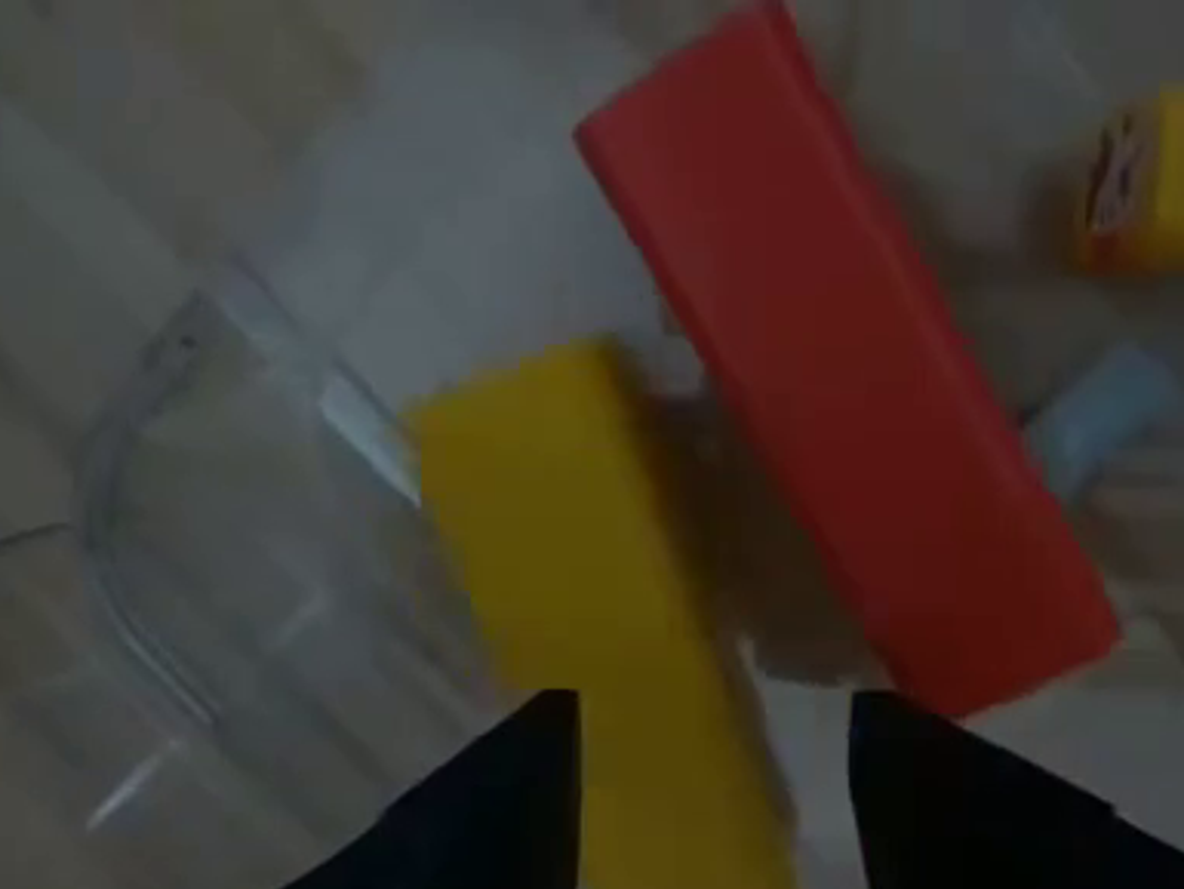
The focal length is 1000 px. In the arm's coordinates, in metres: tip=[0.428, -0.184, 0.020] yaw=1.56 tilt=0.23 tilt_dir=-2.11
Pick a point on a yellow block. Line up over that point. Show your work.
Yellow block: at (604, 678)
Spot straight below the gripper: (727, 709)
Error right in the image ≈ -0.014 m
Error up in the image ≈ 0.003 m
Image right, in the arm's axes = (cos(yaw), sin(yaw)) = (cos(1.56), sin(1.56)) = (0.011, 1.000)
Image up, in the arm's axes = (-sin(yaw), cos(yaw)) = (-1.000, 0.011)
Move = error right × image right + error up × image up = -0.014 × (0.011, 1.000) + 0.003 × (-1.000, 0.011) = (-0.003, -0.014) m
New position = tip + move = (0.428, -0.184) + (-0.003, -0.014) = (0.425, -0.198) m
Length of the move = √((-0.003)² + (-0.014)²) = 0.014 m
Lined up before moving (within 0.02 m)? 0.014 < 0.02, so yes
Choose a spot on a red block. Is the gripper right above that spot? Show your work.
Red block: at (847, 416)
Spot straight below the gripper: (727, 709)
Error right in the image ≈ 0.012 m
Error up in the image ≈ 0.033 m
Image right, in the arm's axes = (cos(yaw), sin(yaw)) = (cos(1.56), sin(1.56)) = (0.011, 1.000)
Image up, in the arm's axes = (-sin(yaw), cos(yaw)) = (-1.000, 0.011)
Move = error right × image right + error up × image up = 0.012 × (0.011, 1.000) + 0.033 × (-1.000, 0.011) = (-0.033, 0.012) m
New position = tip + move = (0.428, -0.184) + (-0.033, 0.012) = (0.395, -0.172) m
Length of the move = √((-0.033)² + 0.012²) = 0.035 m
Lined up (within 0.02 m)? 0.035 ≥ 0.02, so no
